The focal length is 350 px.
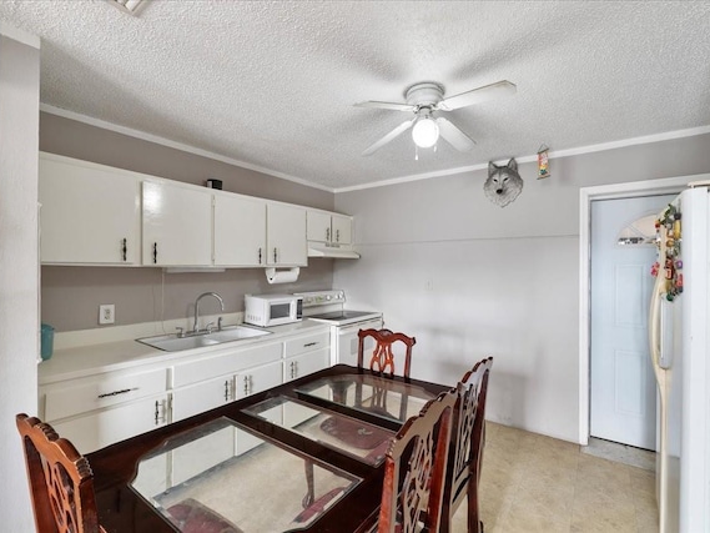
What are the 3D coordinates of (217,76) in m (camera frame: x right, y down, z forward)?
(-0.69, -0.96, 1.80)

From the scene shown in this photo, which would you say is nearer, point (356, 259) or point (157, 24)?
point (157, 24)

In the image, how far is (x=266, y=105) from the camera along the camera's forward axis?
210 cm

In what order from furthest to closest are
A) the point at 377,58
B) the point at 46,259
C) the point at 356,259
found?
the point at 356,259 > the point at 46,259 > the point at 377,58

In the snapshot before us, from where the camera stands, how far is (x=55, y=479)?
0.88 meters

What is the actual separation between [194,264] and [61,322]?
0.82 m

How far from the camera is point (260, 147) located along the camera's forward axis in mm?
2853

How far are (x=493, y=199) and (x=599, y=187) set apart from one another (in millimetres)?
812

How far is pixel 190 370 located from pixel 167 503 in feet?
4.29

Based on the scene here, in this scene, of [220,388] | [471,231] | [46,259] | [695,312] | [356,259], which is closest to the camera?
[695,312]

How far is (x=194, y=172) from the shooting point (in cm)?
293

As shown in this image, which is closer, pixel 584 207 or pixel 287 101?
pixel 287 101

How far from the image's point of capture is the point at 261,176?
11.3 feet

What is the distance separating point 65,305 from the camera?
89.7 inches

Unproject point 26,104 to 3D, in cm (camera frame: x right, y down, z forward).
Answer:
(-137, -68, 152)

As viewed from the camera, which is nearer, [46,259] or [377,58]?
[377,58]

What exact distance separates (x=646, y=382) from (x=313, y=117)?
311 cm

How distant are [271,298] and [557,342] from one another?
2467mm

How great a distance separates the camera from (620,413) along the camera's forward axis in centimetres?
263

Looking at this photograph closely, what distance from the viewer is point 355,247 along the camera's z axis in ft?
13.4

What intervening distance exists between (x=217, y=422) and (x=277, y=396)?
1.12 feet

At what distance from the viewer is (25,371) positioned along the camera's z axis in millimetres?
1504

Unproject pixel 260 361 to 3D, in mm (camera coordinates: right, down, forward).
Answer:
(-722, 730, 2706)
